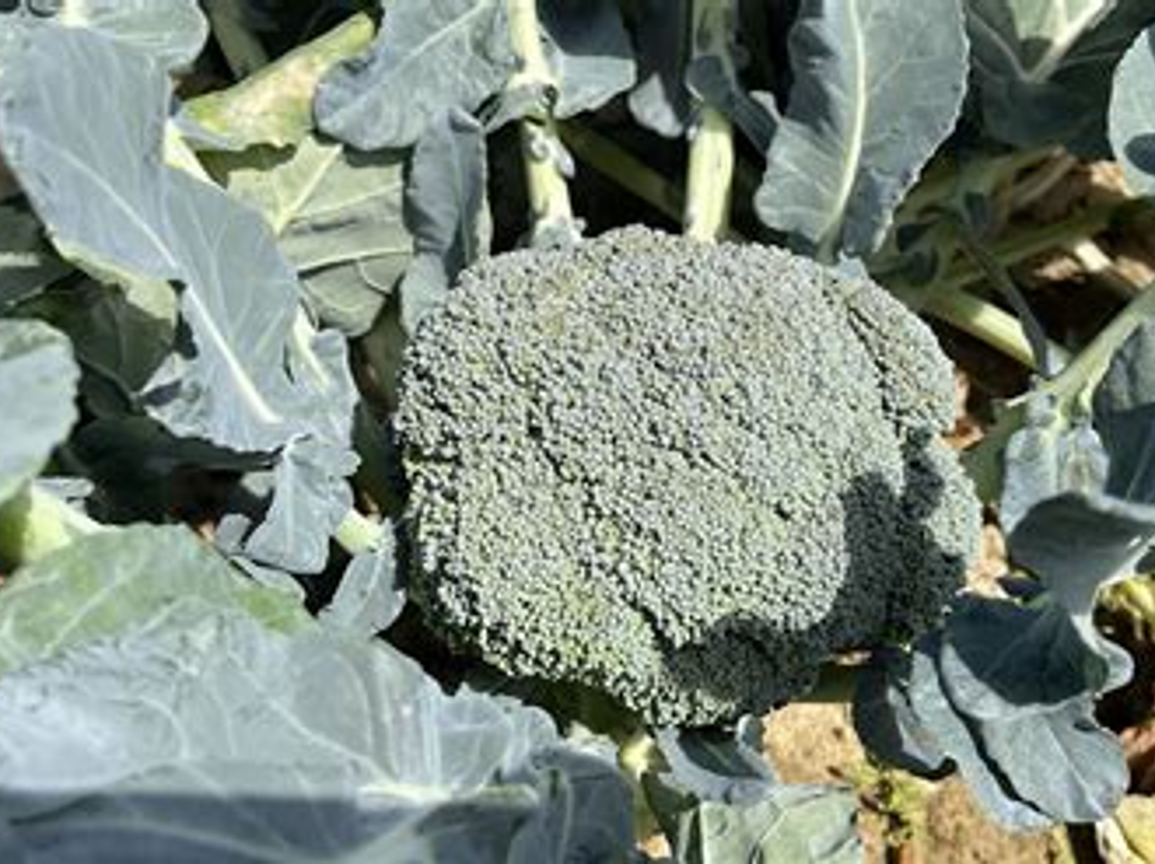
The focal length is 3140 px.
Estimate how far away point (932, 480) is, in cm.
87.9
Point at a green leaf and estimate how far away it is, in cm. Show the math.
Pixel: (155, 232)
Edge pixels: (33, 36), (288, 438)
Size in pixels = √((288 - 33)² + (438 - 36)²) = 476 px
Physical size ≈ 12.3 cm
Depth = focal length × physical size / size in pixels = 3140 × 12.3 / 476 = 81.1 cm
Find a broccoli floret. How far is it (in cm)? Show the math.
Pixel: (677, 473)
Edge pixels: (404, 445), (971, 501)
Size in pixels = √((971 - 404)² + (501 - 445)²) = 570 px
Physical size ≈ 15.6 cm
Depth = focal length × physical size / size in pixels = 3140 × 15.6 / 570 = 85.9 cm
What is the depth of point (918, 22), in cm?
89.0
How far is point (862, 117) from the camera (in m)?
0.903
